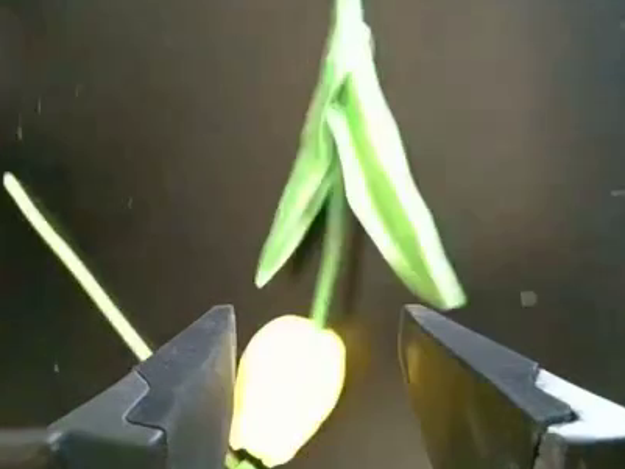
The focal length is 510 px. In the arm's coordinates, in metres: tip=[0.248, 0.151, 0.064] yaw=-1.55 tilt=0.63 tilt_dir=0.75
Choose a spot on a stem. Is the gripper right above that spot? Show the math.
Stem: pixel (331, 256)
Where the gripper would land: (401, 312)
Gap right in the image: about -0.025 m
Gap up in the image: about 0.021 m
Image right, in the arm's axes = (cos(yaw), sin(yaw)) = (cos(-1.55), sin(-1.55)) = (0.021, -1.000)
Image up, in the arm's axes = (-sin(yaw), cos(yaw)) = (1.000, 0.021)
Move = gap right * image right + gap up * image up = -0.025 * (0.021, -1.000) + 0.021 * (1.000, 0.021) = (0.020, 0.025) m
New position = tip + move = (0.248, 0.151) + (0.020, 0.025) = (0.268, 0.176) m
Distance to move = sqrt(0.020^2 + 0.025^2) = 0.032 m
Lined up (within 0.02 m)? 0.032 >= 0.02, so no
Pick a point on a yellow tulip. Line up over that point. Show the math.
Yellow tulip: pixel (290, 371)
Where the gripper would land: (401, 312)
Gap right in the image: about -0.038 m
Gap up in the image: about -0.021 m
Image right, in the arm's axes = (cos(yaw), sin(yaw)) = (cos(-1.55), sin(-1.55)) = (0.021, -1.000)
Image up, in the arm's axes = (-sin(yaw), cos(yaw)) = (1.000, 0.021)
Move = gap right * image right + gap up * image up = -0.038 * (0.021, -1.000) + (-0.021) * (1.000, 0.021) = (-0.022, 0.038) m
New position = tip + move = (0.248, 0.151) + (-0.022, 0.038) = (0.226, 0.189) m
Distance to move = sqrt((-0.022)^2 + 0.038^2) = 0.044 m
Lined up before moving (within 0.02 m)? 0.044 >= 0.02, so no
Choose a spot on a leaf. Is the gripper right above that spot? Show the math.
Leaf: pixel (387, 203)
Where the gripper would land: (401, 312)
Gap right in the image: about -0.003 m
Gap up in the image: about 0.037 m
Image right, in the arm's axes = (cos(yaw), sin(yaw)) = (cos(-1.55), sin(-1.55)) = (0.021, -1.000)
Image up, in the arm's axes = (-sin(yaw), cos(yaw)) = (1.000, 0.021)
Move = gap right * image right + gap up * image up = -0.003 * (0.021, -1.000) + 0.037 * (1.000, 0.021) = (0.037, 0.004) m
New position = tip + move = (0.248, 0.151) + (0.037, 0.004) = (0.285, 0.155) m
Distance to move = sqrt(0.037^2 + 0.004^2) = 0.037 m
Lined up (within 0.02 m)? 0.037 >= 0.02, so no
